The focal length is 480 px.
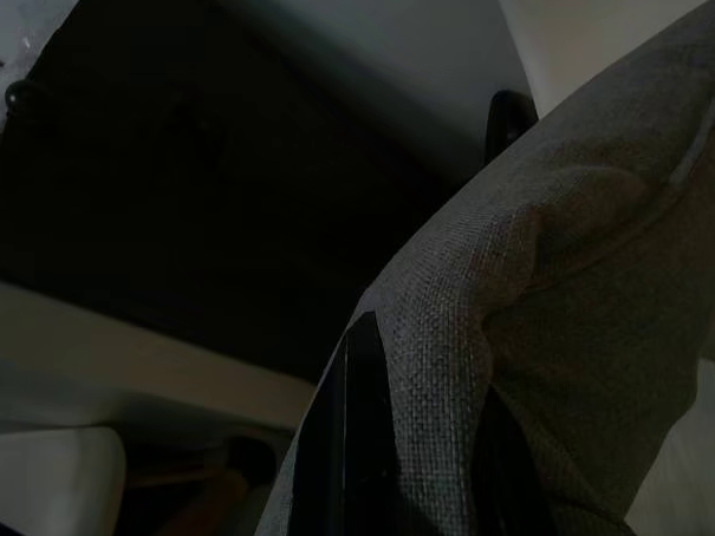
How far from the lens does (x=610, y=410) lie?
114 millimetres

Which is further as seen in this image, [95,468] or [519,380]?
[95,468]

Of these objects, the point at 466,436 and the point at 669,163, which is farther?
the point at 669,163

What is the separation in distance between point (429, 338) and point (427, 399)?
0.011 metres

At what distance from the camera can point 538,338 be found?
0.110m

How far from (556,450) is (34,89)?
0.587 metres

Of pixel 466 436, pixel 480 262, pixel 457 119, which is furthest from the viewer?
pixel 457 119

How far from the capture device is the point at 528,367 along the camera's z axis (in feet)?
0.351

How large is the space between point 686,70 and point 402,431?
7.56 inches

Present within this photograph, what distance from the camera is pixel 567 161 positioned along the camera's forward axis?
13.8cm

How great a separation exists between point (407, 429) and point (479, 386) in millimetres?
13

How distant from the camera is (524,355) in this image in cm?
10.7

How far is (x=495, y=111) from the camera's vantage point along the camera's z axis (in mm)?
865

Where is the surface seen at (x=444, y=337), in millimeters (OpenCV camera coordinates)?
(15, 12, 80)

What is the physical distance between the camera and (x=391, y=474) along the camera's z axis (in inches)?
2.67

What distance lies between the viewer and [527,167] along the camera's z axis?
0.138 meters

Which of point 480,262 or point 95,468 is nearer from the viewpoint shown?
point 480,262

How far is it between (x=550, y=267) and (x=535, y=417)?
1.39 inches

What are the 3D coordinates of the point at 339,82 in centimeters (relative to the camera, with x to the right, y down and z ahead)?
(-3.2, -34.2, 87.5)

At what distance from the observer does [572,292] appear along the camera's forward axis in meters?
0.116

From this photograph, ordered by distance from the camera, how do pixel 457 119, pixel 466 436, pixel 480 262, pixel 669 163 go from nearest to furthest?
pixel 466 436 → pixel 480 262 → pixel 669 163 → pixel 457 119

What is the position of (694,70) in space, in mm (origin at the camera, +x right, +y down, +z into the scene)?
(129, -76, 182)

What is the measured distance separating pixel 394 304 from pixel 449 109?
2.833 feet
